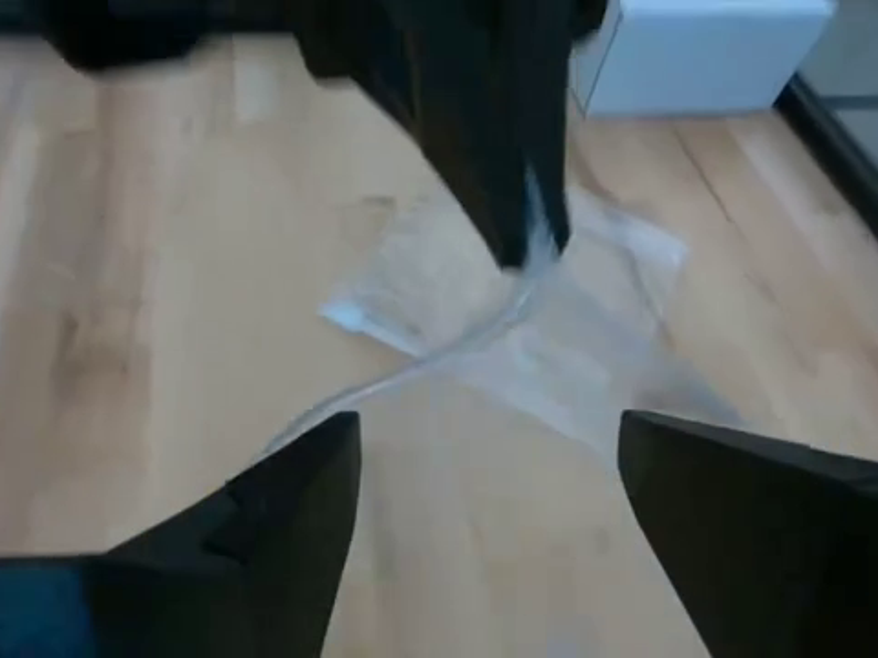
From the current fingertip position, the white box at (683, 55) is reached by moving 0.157 meters to the right, 0.092 meters up and 0.341 meters forward.
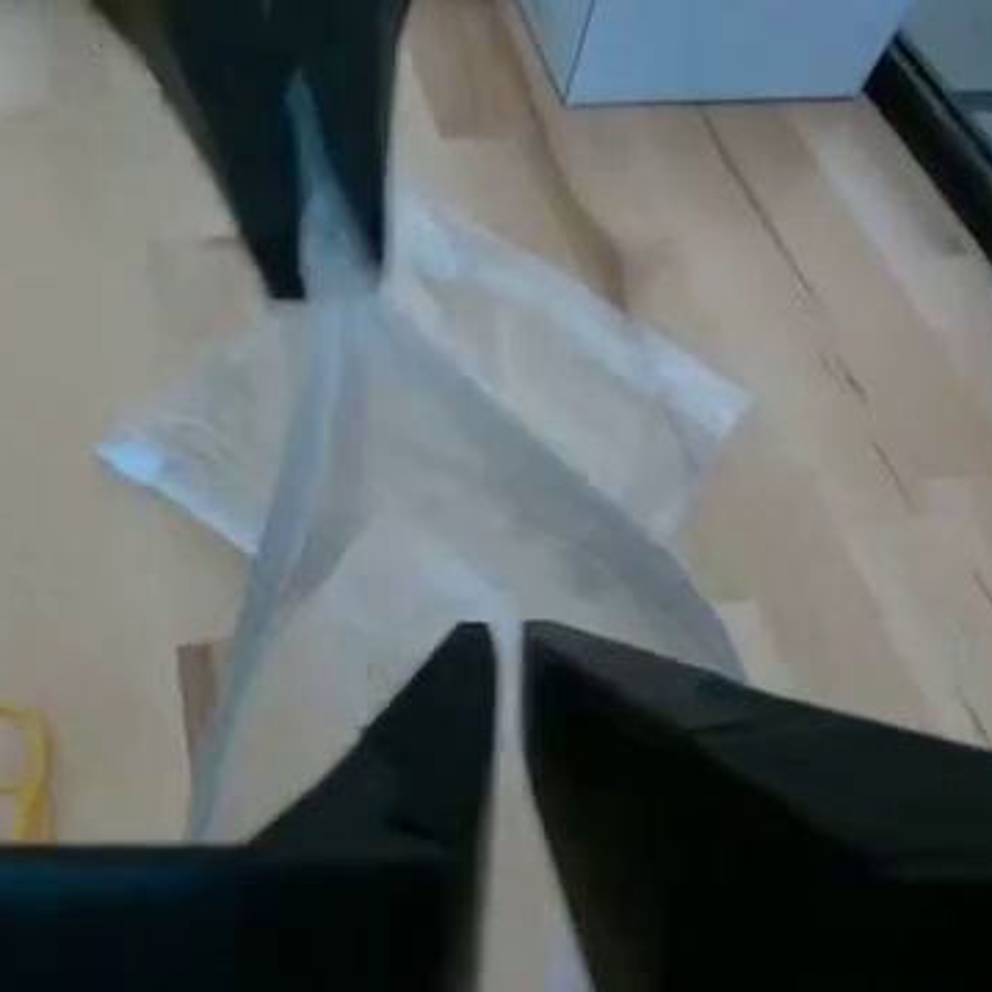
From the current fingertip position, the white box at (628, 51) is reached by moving 0.080 meters to the right, 0.103 meters up and 0.331 meters forward.
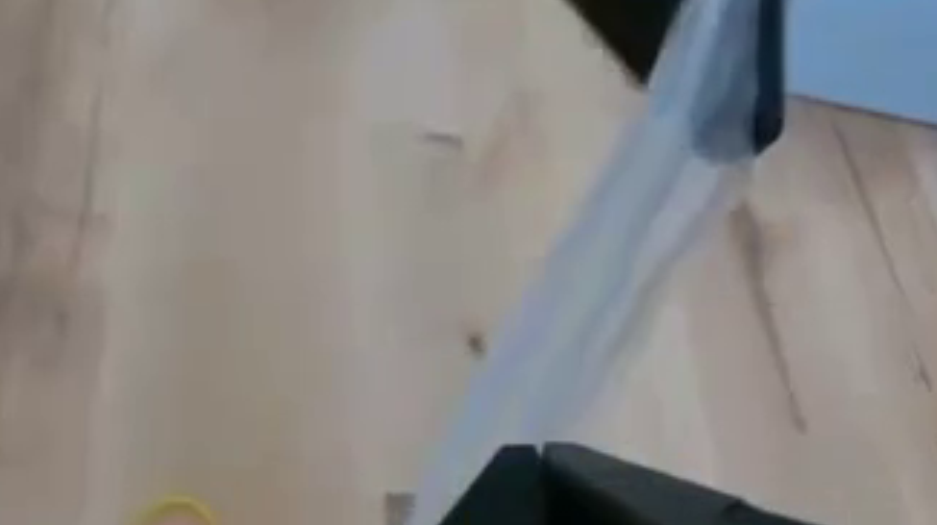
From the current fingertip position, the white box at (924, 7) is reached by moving 0.216 meters to the right, 0.040 meters up and 0.370 meters forward.
